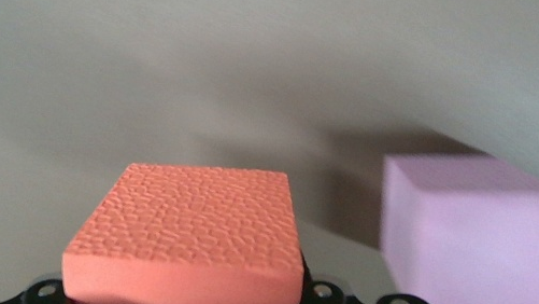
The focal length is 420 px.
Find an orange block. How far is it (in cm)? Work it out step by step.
Position in the image: (183, 266)
Edge pixels: (62, 260), (301, 263)
Apparent size = sqrt((301 - 62)**2 + (263 - 260)**2) = 239 px
Actual size ~ 6.3 cm
Depth = focal length * actual size / apparent size = 420 * 6.3 / 239 = 11.1 cm
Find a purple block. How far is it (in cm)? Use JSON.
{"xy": [472, 229], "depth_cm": 18.8}
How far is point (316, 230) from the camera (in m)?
0.262
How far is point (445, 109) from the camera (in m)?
0.239
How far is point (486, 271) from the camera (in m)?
0.190
